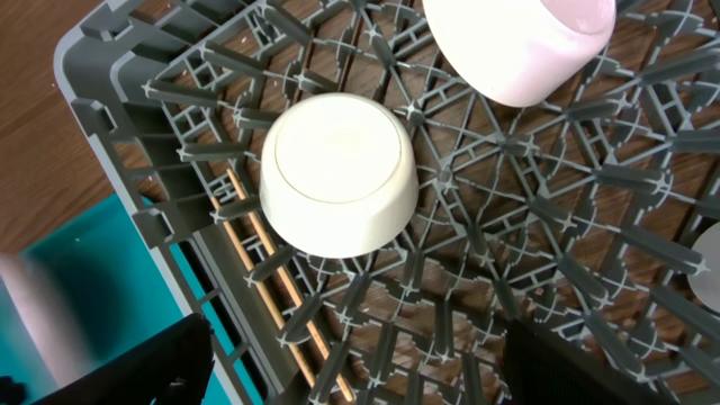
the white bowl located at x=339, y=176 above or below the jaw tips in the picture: Above.
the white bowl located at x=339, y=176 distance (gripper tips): 14.0cm.
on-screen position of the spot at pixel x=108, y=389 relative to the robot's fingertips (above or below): Below.
